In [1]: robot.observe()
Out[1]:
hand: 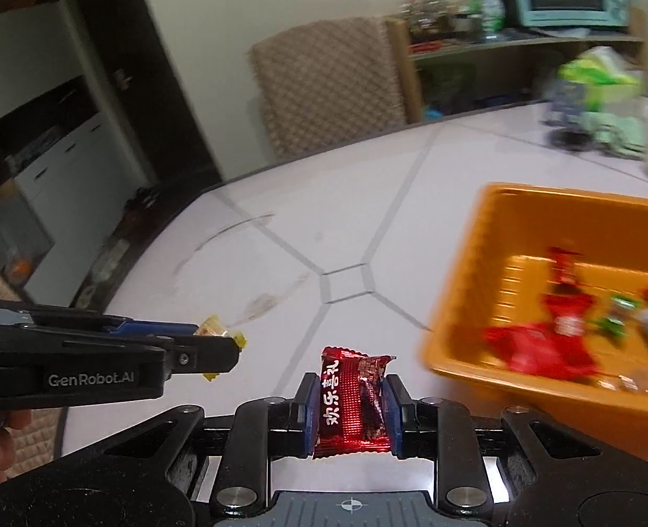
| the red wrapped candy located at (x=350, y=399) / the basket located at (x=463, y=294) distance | 153 mm. |
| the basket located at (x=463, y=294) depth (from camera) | 258 mm. |
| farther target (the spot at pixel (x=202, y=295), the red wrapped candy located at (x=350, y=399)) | The spot at pixel (x=202, y=295). |
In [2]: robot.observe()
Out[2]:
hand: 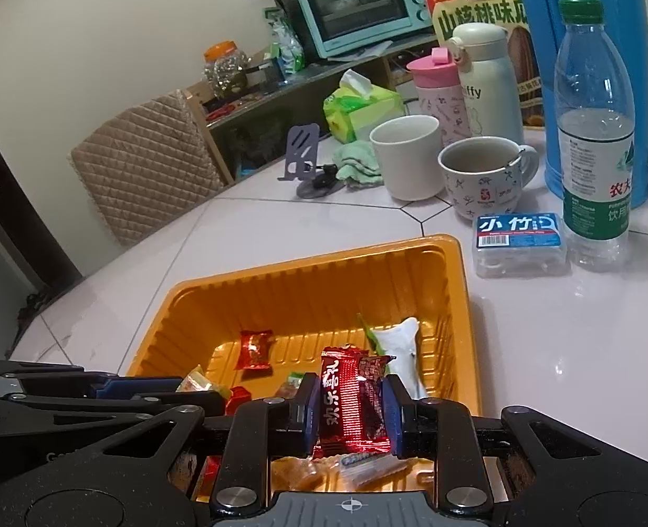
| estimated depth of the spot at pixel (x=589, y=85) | 208 mm. |
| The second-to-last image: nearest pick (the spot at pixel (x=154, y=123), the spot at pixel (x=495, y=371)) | The spot at pixel (x=495, y=371). |
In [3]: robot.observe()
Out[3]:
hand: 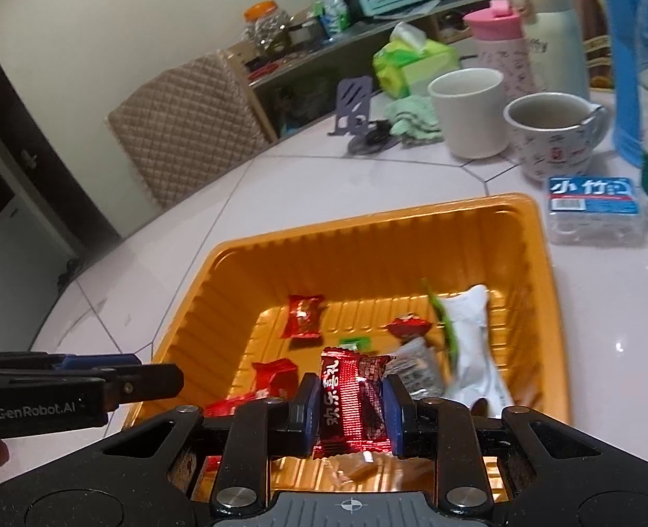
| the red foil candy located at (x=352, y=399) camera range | 135 mm. |
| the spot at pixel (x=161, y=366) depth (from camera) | 194 mm. |
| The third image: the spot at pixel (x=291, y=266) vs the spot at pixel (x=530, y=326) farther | The spot at pixel (x=291, y=266). |
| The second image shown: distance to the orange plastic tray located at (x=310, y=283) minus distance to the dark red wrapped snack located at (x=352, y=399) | 197 mm. |
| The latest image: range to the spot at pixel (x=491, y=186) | 370 mm. |
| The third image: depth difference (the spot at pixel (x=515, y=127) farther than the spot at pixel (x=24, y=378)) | 197 mm. |
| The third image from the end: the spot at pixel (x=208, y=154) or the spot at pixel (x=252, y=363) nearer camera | The spot at pixel (x=252, y=363). |
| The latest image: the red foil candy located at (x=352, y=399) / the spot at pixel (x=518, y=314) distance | 142 mm. |
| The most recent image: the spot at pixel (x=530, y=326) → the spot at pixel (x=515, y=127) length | 205 mm. |
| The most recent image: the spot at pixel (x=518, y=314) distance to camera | 222 mm. |
